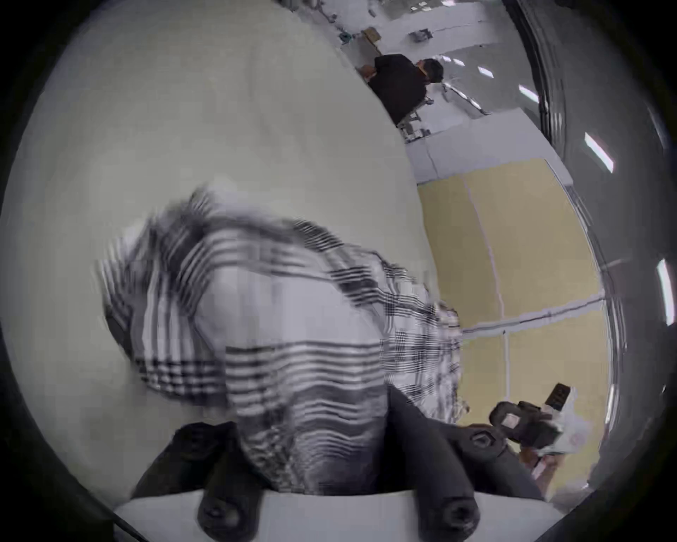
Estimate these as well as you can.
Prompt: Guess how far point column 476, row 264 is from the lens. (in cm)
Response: 88.2cm.

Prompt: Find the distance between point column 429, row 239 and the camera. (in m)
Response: 1.085m.

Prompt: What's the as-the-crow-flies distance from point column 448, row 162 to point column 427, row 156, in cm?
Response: 23.1cm.

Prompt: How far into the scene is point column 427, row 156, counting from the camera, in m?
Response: 1.618m.

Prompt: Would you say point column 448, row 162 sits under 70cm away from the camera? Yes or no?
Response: No.

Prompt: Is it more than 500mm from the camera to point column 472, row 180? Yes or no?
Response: Yes.

